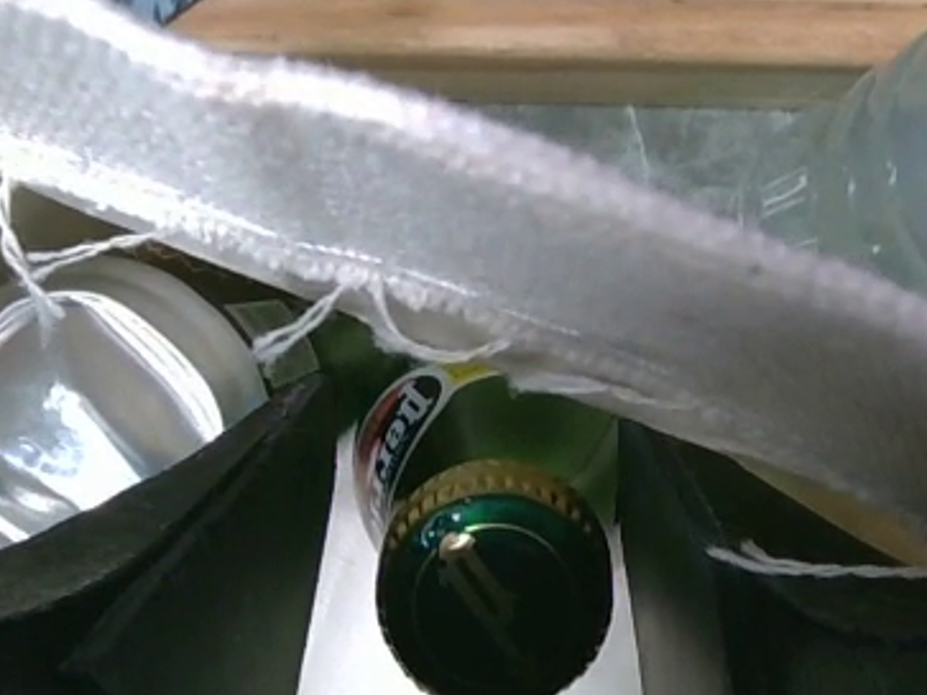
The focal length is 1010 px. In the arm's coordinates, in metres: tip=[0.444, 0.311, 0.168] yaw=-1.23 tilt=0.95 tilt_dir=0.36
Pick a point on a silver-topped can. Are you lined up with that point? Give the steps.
Silver-topped can: pixel (80, 415)
Spot straight below the gripper: (474, 402)
Error right in the picture ≈ -0.059 m
Error up in the picture ≈ -0.001 m
Picture right, in the arm's axes = (cos(yaw), sin(yaw)) = (cos(-1.23), sin(-1.23)) = (0.334, -0.942)
Picture up, in the arm's axes = (-sin(yaw), cos(yaw)) = (0.942, 0.334)
Move = error right × picture right + error up × picture up = -0.059 × (0.334, -0.942) + (-0.001) × (0.942, 0.334) = (-0.021, 0.055) m
New position = tip + move = (0.444, 0.311) + (-0.021, 0.055) = (0.423, 0.366) m
Distance to move = √((-0.021)² + 0.055²) = 0.059 m
Lined up (within 0.02 m)? 0.059 ≥ 0.02, so no
